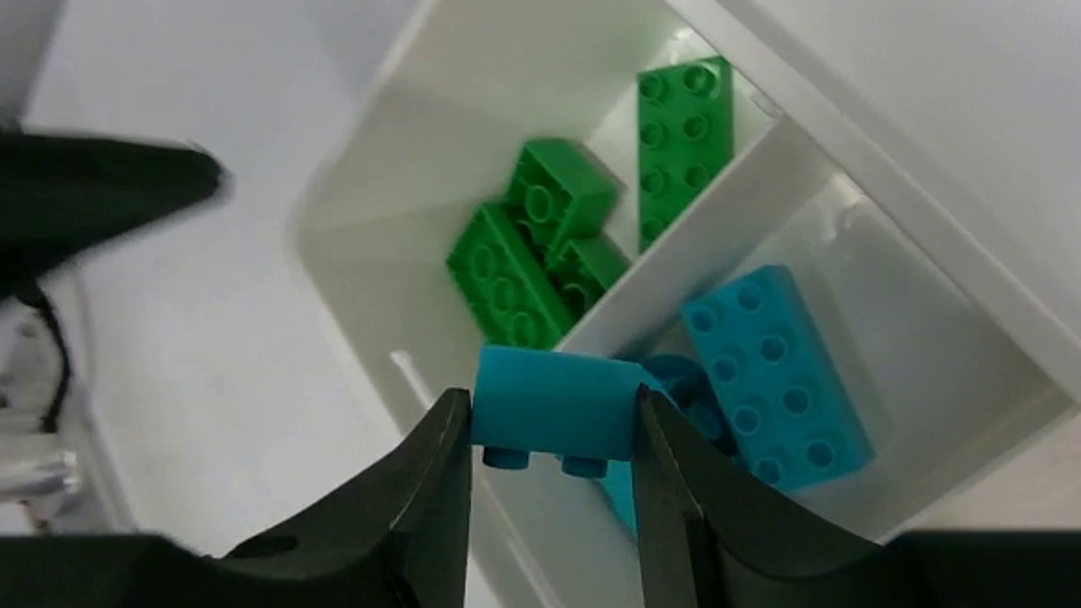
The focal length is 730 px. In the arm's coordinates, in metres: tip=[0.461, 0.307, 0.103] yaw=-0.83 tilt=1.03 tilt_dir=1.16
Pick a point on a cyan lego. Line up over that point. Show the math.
Cyan lego: at (787, 406)
Going straight down, the gripper lands at: (554, 405)
Offset right in the image ~ 0.022 m
Offset up in the image ~ -0.008 m
Image right, in the arm's axes = (cos(yaw), sin(yaw)) = (cos(-0.83), sin(-0.83)) = (0.675, -0.738)
Image up, in the arm's axes = (-sin(yaw), cos(yaw)) = (0.738, 0.675)
Move = offset right * image right + offset up * image up = 0.022 * (0.675, -0.738) + (-0.008) * (0.738, 0.675) = (0.009, -0.022) m
New position = tip + move = (0.461, 0.307) + (0.009, -0.022) = (0.470, 0.285) m
Distance to move = sqrt(0.009**2 + (-0.022)**2) = 0.024 m
Lined up to begin with (within 0.02 m)? 0.024 >= 0.02, so no
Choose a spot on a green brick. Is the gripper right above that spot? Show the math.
Green brick: at (514, 304)
Going straight down, the gripper lands at: (554, 405)
Offset right in the image ~ -0.071 m
Offset up in the image ~ 0.024 m
Image right, in the arm's axes = (cos(yaw), sin(yaw)) = (cos(-0.83), sin(-0.83)) = (0.675, -0.738)
Image up, in the arm's axes = (-sin(yaw), cos(yaw)) = (0.738, 0.675)
Move = offset right * image right + offset up * image up = -0.071 * (0.675, -0.738) + 0.024 * (0.738, 0.675) = (-0.030, 0.069) m
New position = tip + move = (0.461, 0.307) + (-0.030, 0.069) = (0.431, 0.376) m
Distance to move = sqrt((-0.030)**2 + 0.069**2) = 0.075 m
Lined up (within 0.02 m)? 0.075 >= 0.02, so no
